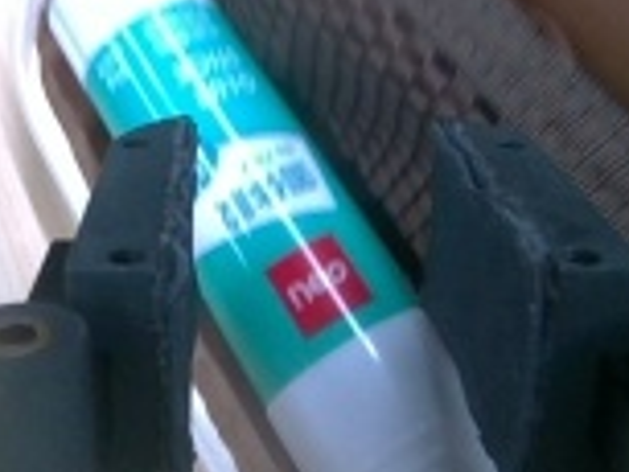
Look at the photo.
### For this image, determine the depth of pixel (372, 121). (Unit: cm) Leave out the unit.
13

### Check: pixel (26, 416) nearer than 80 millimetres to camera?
Yes.

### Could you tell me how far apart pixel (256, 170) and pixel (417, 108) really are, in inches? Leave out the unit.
1

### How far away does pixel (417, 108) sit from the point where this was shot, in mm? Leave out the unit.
119

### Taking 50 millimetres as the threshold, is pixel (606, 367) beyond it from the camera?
Yes.

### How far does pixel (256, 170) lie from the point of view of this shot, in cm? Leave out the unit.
12

